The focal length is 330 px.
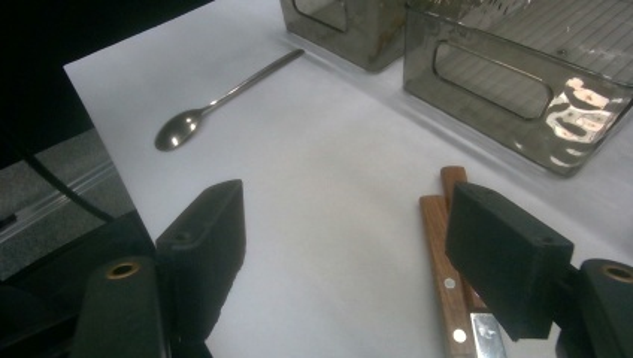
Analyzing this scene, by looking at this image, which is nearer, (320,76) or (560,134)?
(560,134)

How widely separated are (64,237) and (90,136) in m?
0.470

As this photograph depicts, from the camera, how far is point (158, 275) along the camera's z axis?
6.4cm

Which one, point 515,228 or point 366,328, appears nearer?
point 515,228

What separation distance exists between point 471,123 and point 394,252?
124 mm

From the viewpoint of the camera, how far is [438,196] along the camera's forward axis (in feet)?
0.691

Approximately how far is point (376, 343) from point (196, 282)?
139mm

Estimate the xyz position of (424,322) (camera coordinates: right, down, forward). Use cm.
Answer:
(5.9, 7.8, 17.6)

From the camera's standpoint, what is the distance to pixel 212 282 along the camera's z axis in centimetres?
7.2

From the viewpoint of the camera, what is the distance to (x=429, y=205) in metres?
0.208

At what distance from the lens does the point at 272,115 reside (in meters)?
0.298

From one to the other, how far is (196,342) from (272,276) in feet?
0.459

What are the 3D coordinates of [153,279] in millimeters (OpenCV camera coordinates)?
(-31, 19, 61)

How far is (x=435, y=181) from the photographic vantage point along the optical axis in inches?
9.07

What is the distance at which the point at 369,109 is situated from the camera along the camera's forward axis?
0.285m

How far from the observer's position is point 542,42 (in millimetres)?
303

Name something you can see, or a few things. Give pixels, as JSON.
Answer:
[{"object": "knife handles", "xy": [439, 246]}]

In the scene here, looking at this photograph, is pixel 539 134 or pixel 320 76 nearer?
pixel 539 134
